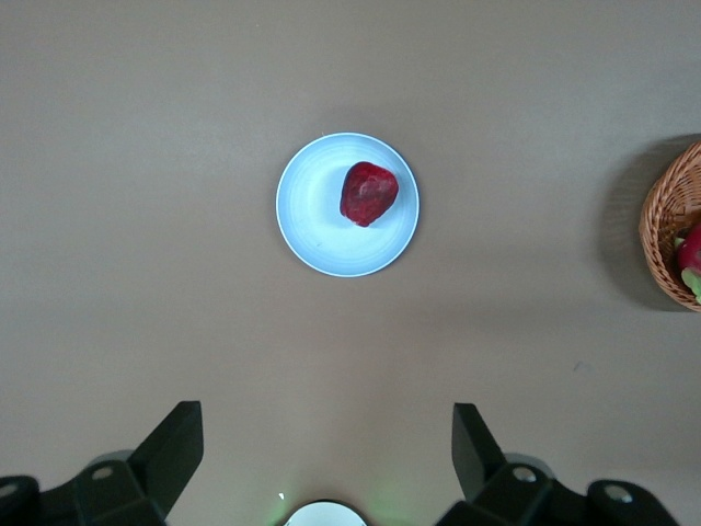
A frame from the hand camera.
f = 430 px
Query: Which one is the better candidate to be covered up by placing the other over it, the apple or the blue plate at (319, 225)?
Result: The apple.
Query: If a lidar swept both from the same distance, which of the apple or the blue plate at (319, 225) would it hit with more beams?
Result: The blue plate.
Query: Could the gripper sweep through the whole right half of the photo and hit the part of the basket at (664, 225)?
Result: Yes.
Query: If you stood beside the camera facing the same way as the lens, which side is the basket at (664, 225) on, left or right?
Result: Right.
